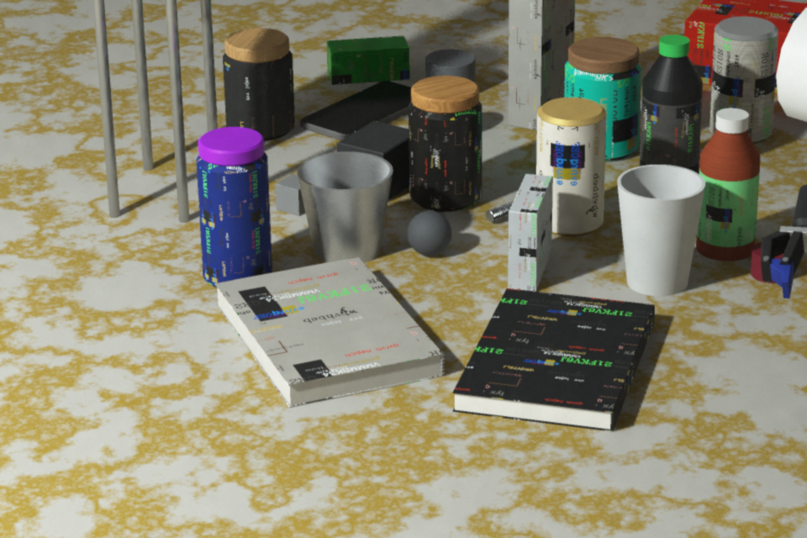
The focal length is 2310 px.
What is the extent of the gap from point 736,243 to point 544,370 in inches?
12.31

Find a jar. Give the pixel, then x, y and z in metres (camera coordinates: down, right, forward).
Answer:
(234,204), at (-0.058, -0.154, 2.101)

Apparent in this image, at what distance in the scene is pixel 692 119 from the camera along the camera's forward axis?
2.324 meters

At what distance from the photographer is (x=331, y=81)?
8.543 feet

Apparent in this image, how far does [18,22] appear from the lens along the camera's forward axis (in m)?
2.804

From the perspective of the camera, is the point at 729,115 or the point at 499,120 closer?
the point at 729,115

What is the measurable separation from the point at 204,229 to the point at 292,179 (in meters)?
0.198

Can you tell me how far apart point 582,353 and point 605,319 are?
68 mm

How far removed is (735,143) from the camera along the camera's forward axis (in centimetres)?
214.8

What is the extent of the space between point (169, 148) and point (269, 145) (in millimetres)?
106

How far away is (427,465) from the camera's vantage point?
73.38 inches

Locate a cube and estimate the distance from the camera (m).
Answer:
(289,196), 2.290 m

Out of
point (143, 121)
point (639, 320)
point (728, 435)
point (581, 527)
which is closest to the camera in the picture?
point (581, 527)

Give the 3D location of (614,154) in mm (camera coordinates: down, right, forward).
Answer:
(-119, 218, 2395)

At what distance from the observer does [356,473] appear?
1854 mm

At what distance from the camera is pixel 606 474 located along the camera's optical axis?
184.7 cm

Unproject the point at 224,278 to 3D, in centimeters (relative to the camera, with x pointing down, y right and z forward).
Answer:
(0.9, -16.5, 213.5)

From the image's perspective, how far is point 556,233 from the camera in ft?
7.352

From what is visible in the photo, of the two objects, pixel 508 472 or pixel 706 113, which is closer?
pixel 508 472
